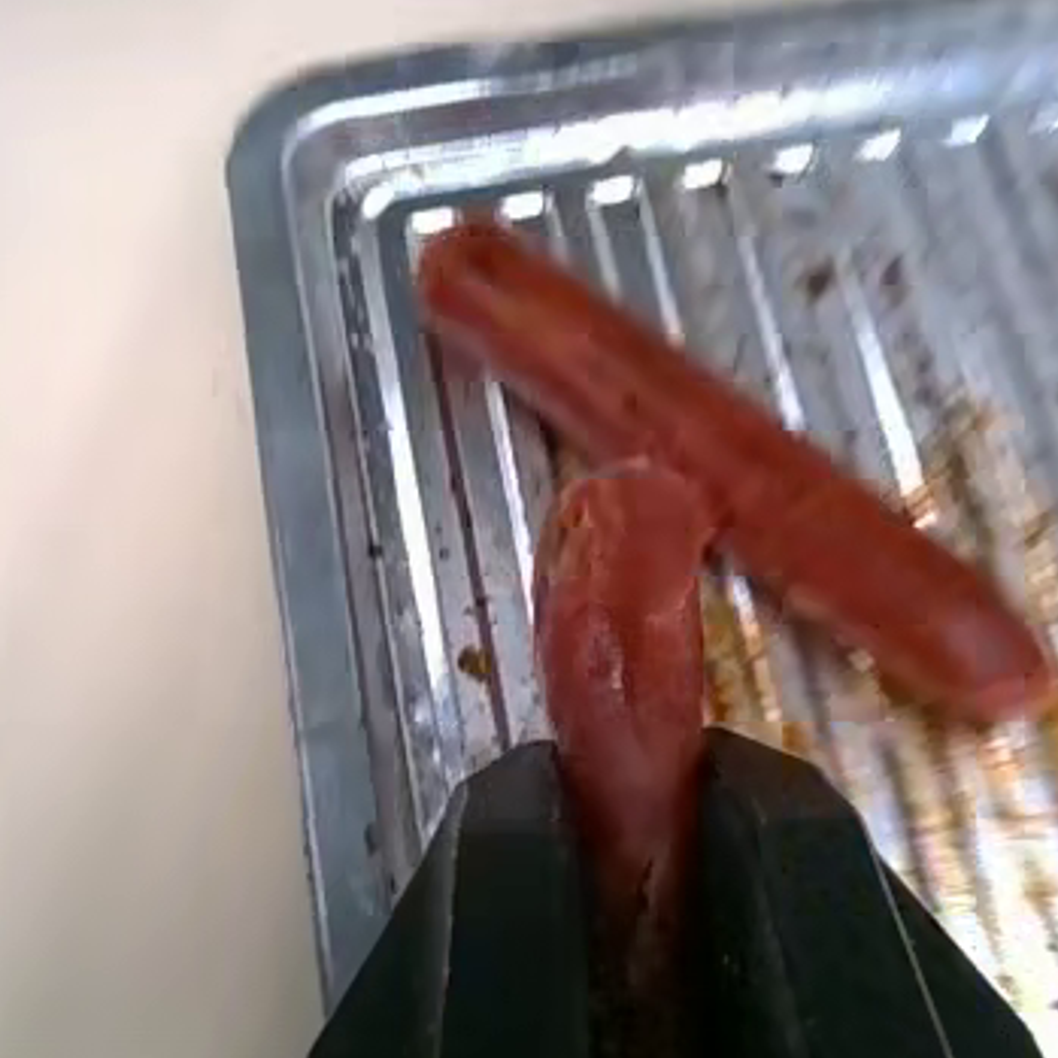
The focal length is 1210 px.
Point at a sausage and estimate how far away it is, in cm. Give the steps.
Position in the image: (807, 529)
Edge pixels: (428, 249), (1041, 705)
Apparent size = sqrt((1041 - 428)^2 + (705 - 249)^2) = 764 px
True size: about 9.3 cm
Depth = focal length * true size / apparent size = 1210 * 9.3 / 764 = 14.7 cm
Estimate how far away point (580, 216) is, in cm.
16.7
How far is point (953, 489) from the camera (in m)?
0.152
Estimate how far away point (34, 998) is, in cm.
14.8
